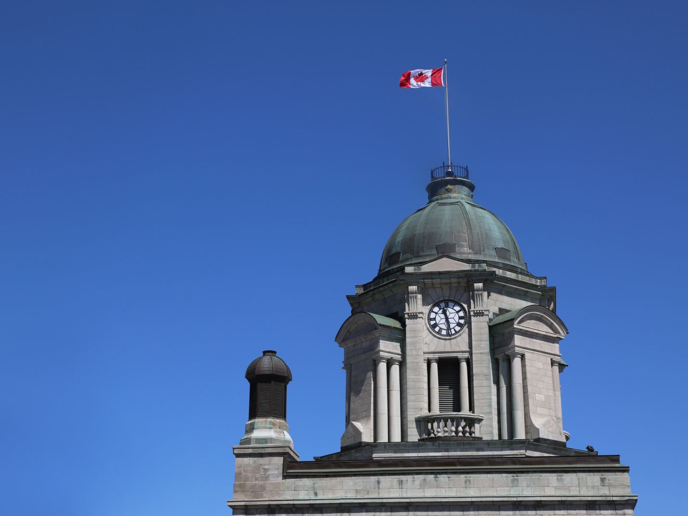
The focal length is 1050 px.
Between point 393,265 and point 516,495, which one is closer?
point 516,495

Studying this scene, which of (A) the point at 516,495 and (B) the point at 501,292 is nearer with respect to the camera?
(A) the point at 516,495

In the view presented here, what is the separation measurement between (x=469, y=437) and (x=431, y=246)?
1042 centimetres

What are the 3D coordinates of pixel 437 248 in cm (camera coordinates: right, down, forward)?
(460, -46, 5177)

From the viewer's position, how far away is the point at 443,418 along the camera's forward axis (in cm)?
4658

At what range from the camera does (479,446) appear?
150 feet

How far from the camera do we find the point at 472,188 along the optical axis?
56340mm

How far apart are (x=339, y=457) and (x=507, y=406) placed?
8003 mm

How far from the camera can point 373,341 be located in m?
49.3

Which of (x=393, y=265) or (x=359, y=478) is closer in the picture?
(x=359, y=478)

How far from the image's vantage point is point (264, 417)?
4383cm

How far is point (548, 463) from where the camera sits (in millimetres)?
41688

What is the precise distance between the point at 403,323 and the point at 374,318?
1559 mm

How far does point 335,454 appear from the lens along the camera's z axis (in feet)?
159

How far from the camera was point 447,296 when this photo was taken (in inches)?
1967

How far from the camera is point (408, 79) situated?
57483 millimetres

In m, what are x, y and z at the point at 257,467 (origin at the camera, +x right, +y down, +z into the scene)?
(-3.46, 8.44, 42.24)

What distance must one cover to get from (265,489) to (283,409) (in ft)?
12.6

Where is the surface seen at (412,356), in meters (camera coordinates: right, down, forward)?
(3.19, 4.55, 48.79)

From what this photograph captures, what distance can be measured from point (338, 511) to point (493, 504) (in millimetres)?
6016

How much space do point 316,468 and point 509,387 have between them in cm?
1059
